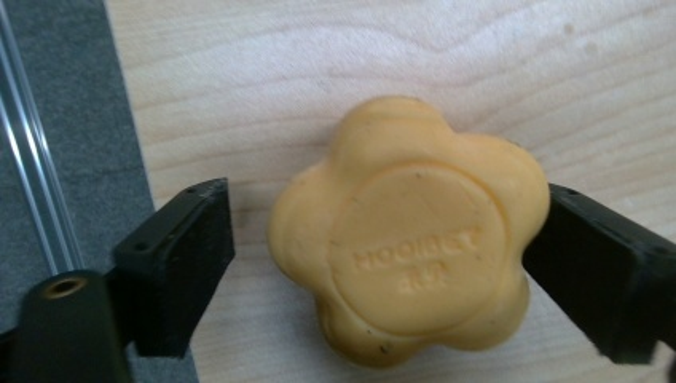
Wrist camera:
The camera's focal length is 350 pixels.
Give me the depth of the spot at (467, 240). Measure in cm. 6.6 cm
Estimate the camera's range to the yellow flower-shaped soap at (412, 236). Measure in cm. 6.6 cm
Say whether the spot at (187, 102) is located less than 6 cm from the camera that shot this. no
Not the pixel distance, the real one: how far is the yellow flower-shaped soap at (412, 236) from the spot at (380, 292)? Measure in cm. 1.4 cm
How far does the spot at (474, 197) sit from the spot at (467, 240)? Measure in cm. 0.8 cm
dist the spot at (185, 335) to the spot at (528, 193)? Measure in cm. 7.4 cm
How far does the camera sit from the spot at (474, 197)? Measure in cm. 6.5 cm
